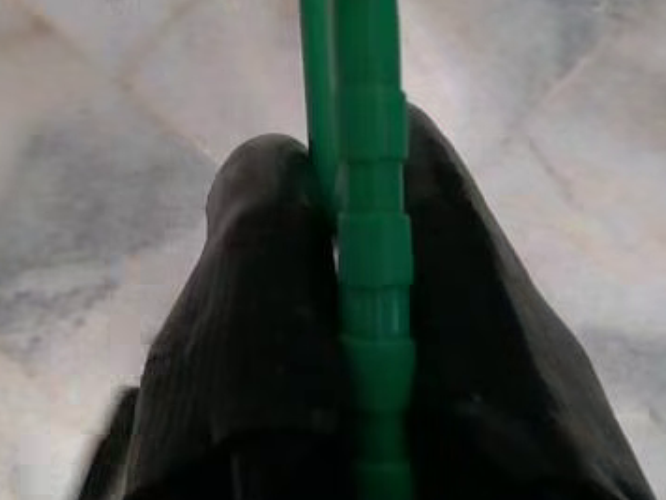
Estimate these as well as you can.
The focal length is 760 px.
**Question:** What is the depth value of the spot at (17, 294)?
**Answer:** 0.630 meters

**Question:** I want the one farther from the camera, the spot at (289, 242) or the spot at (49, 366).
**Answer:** The spot at (49, 366)

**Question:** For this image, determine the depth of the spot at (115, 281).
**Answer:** 0.639 meters

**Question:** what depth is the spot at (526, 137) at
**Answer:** 0.676 meters

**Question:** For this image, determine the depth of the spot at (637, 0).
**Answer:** 0.679 meters

